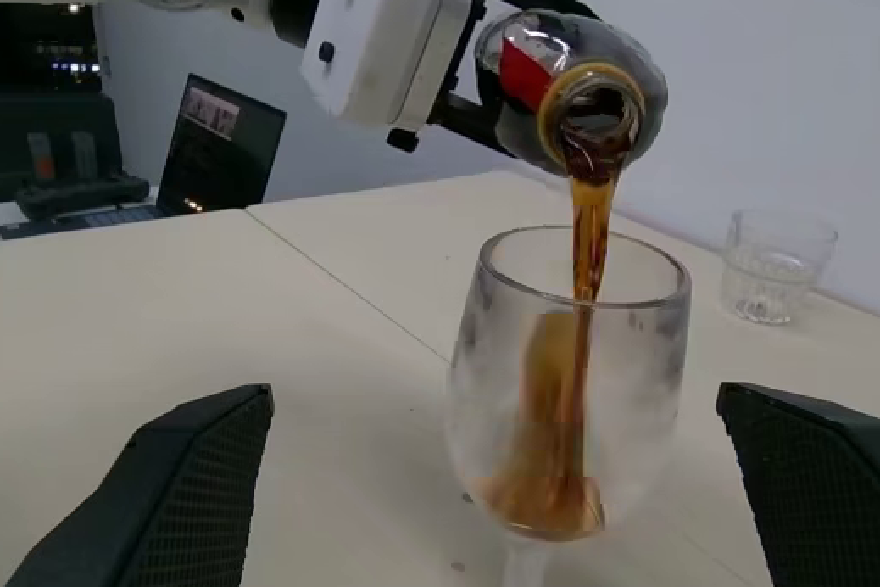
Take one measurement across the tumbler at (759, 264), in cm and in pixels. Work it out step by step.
Physical size ≈ 7.6 cm
Endpoints: (723, 256), (818, 278)
Size in the image = √((818 - 723)² + (278 - 256)²) = 98 px
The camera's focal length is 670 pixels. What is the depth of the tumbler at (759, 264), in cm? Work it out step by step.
Depth = focal length · physical size / size in the image = 670 · 7.6 / 98 = 52.0 cm
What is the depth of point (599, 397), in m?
0.176
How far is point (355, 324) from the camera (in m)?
0.492
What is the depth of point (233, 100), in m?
0.918
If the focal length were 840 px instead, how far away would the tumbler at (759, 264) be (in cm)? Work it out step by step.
Depth = focal length · physical size / size in the image = 840 · 7.6 / 98 = 65.1 cm
